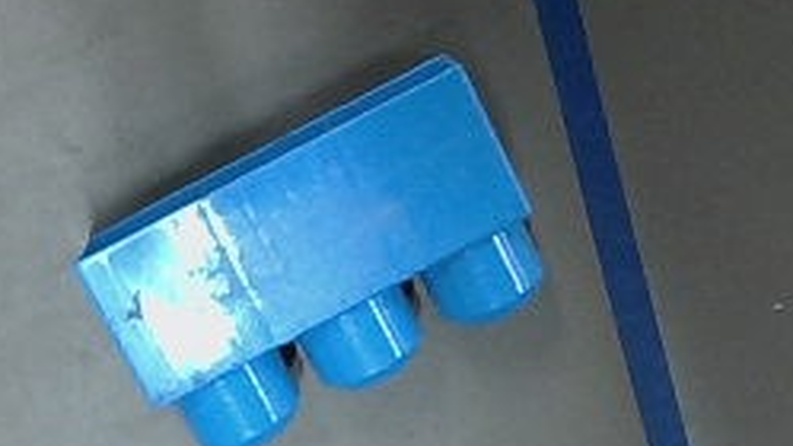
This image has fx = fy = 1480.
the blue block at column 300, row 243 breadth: 5.9 cm
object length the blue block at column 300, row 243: 9.4 cm
